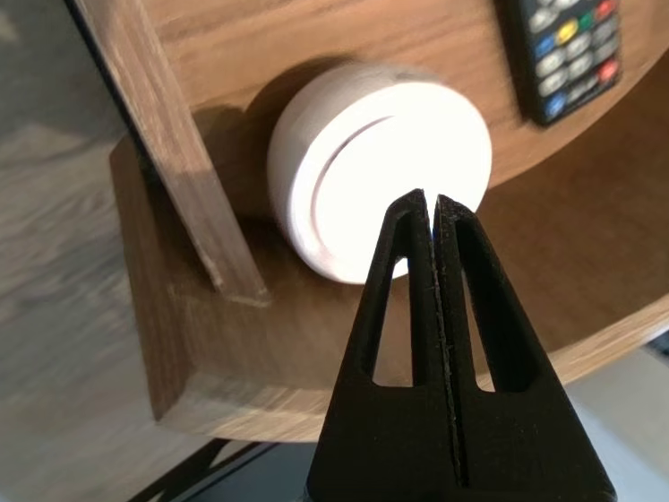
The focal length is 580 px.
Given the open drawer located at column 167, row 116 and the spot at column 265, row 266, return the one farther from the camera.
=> the spot at column 265, row 266
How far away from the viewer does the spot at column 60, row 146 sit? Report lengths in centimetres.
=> 68 centimetres
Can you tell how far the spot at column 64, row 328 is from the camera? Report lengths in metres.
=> 0.81 metres
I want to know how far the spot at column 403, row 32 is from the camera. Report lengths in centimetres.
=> 23 centimetres
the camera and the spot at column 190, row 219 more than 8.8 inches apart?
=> nope
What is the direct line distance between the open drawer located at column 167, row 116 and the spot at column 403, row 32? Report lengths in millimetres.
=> 121 millimetres
